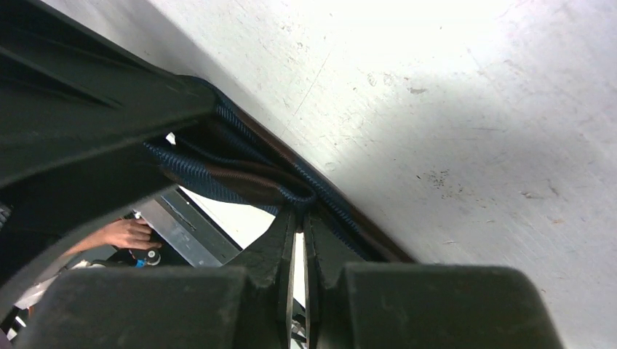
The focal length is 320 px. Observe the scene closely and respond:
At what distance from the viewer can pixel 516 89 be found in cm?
6.1

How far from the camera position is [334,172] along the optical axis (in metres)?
0.120

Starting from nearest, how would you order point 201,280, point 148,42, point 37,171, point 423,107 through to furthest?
point 201,280
point 423,107
point 37,171
point 148,42

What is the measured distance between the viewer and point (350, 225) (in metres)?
0.129

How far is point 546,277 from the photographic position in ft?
0.290

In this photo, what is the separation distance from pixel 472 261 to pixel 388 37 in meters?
0.078

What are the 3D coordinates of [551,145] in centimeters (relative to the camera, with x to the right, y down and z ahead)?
(5.0, -0.6, 6.4)

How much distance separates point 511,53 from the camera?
0.190 ft

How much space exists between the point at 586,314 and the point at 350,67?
0.096 m

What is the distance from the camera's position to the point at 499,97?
64 millimetres

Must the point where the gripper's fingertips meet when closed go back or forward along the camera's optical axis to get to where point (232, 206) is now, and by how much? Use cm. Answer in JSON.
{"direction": "forward", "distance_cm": 8.9}

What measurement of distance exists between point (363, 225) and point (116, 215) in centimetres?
12.1

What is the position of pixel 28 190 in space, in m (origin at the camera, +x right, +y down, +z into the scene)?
(-0.129, 0.007, 0.145)

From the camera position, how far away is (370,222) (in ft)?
0.417

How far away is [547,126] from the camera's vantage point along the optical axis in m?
0.062

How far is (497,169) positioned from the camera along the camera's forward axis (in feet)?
0.249

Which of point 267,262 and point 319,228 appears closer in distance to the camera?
point 267,262

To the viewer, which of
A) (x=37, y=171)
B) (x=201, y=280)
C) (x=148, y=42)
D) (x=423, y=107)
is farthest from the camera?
(x=148, y=42)

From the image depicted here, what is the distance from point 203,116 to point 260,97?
0.093 ft

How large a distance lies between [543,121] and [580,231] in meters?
0.031

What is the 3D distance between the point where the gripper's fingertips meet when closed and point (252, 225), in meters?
0.098

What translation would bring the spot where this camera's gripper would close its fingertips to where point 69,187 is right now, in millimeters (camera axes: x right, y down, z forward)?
(-111, -12, 1)

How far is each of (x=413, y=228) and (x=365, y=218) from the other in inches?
0.81

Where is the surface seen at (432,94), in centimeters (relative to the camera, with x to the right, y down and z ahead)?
(3.0, -1.9, 7.4)

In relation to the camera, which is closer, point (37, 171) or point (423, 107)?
point (423, 107)

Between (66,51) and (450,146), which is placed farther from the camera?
(66,51)

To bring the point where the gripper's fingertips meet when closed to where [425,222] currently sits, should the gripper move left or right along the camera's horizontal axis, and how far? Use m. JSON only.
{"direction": "right", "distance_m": 0.043}
